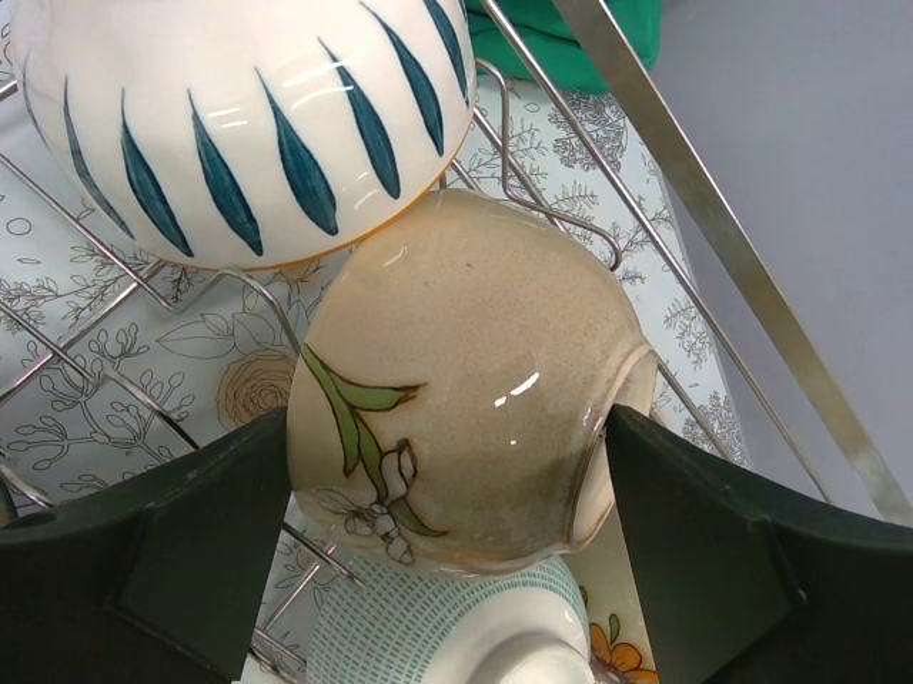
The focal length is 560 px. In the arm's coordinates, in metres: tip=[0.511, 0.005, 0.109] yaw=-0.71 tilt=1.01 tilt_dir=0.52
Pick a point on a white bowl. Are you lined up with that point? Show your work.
White bowl: at (243, 134)
Where the gripper would land if lowered straight down: (451, 420)
Offset right in the image ≈ -0.056 m
Offset up in the image ≈ 0.060 m
Image right, in the arm's axes = (cos(yaw), sin(yaw)) = (cos(-0.71), sin(-0.71)) = (0.758, -0.652)
Image up, in the arm's axes = (-sin(yaw), cos(yaw)) = (0.652, 0.758)
Move = offset right · image right + offset up · image up = -0.056 · (0.758, -0.652) + 0.060 · (0.652, 0.758) = (-0.003, 0.082) m
Goal = tip + move = (0.511, 0.005) + (-0.003, 0.082) = (0.508, 0.087) m
Length of the move = √((-0.003)² + 0.082²) = 0.082 m
Lined up (within 0.02 m)? 0.082 ≥ 0.02, so no
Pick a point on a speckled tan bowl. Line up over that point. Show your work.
Speckled tan bowl: at (474, 345)
Where the gripper would land if lowered straight down: (451, 420)
Offset right in the image ≈ -0.010 m, ignoring height (the point only appears right of the landing spot because of the viewpoint)
Offset up in the image ≈ 0.018 m
Image right, in the arm's axes = (cos(yaw), sin(yaw)) = (cos(-0.71), sin(-0.71)) = (0.758, -0.652)
Image up, in the arm's axes = (-sin(yaw), cos(yaw)) = (0.652, 0.758)
Move = offset right · image right + offset up · image up = -0.010 · (0.758, -0.652) + 0.018 · (0.652, 0.758) = (0.004, 0.020) m
Goal = tip + move = (0.511, 0.005) + (0.004, 0.020) = (0.515, 0.025) m
Length of the move = √(0.004² + 0.020²) = 0.02040 m
Lined up already (within 0.02 m)? 0.02040 ≥ 0.02, so no
